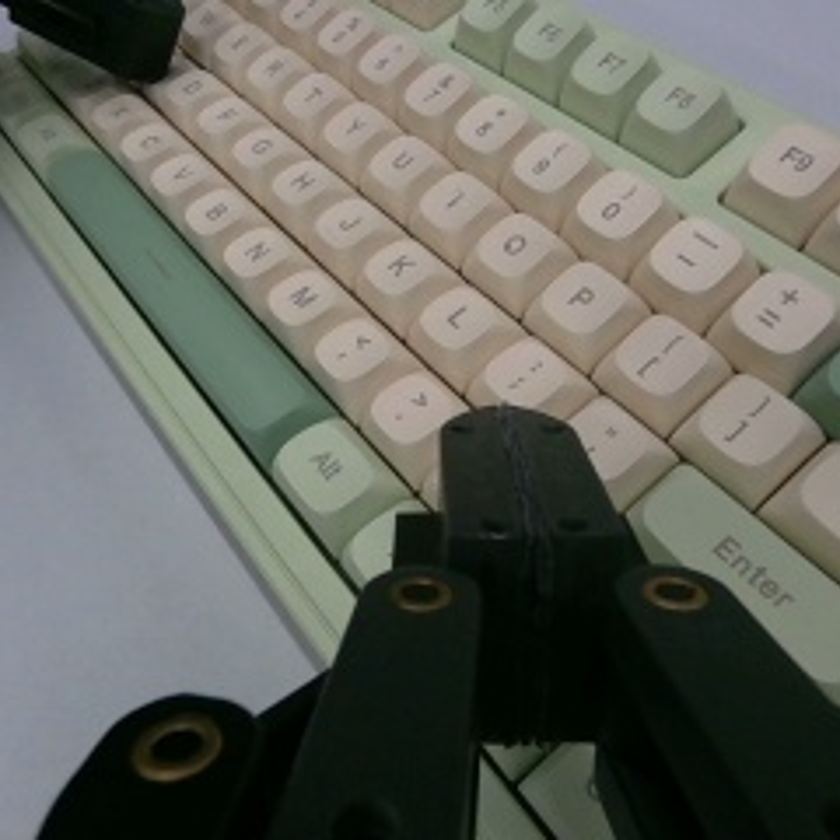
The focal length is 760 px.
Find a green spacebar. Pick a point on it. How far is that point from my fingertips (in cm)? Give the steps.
Where the fingertips would meet: at (492, 464), depth ≈ 11.2 cm
Green spacebar: at (260, 393), depth ≈ 14.9 cm
Forward = object depth - fingertip depth = 14.9 - 11.2 = 3.7 cm
Right of the fingertips ≈ -4.2 cm
Down from the fingertips ≈ -1.2 cm
Distance = √(forward² + right² + down²) = √(3.7² + (-4.2)² + (-1.2)²) = 5.7 cm
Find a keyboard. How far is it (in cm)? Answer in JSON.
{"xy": [435, 208], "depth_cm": 16.2}
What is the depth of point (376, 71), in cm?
18.6
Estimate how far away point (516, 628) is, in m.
0.07
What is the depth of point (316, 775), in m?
0.05
